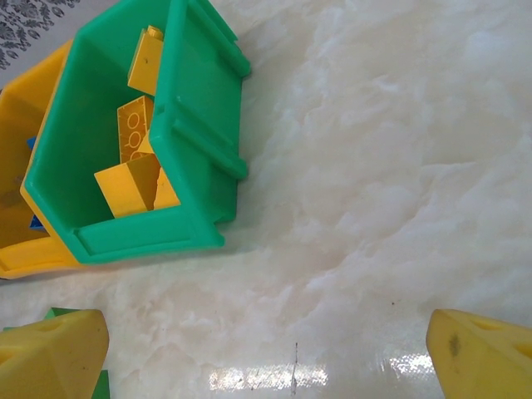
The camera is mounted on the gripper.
<question>to reach the green container @ x=204, y=66 the gripper should move how much each direction in its frame
Options: 1.5 inches right, then 2.4 inches down, then 5.8 inches forward | 1.5 inches right, then 2.4 inches up, then 5.8 inches forward | 1.5 inches left, then 2.4 inches down, then 5.8 inches forward | 1.5 inches left, then 2.4 inches up, then 5.8 inches forward</question>
<answer>1.5 inches left, then 2.4 inches up, then 5.8 inches forward</answer>
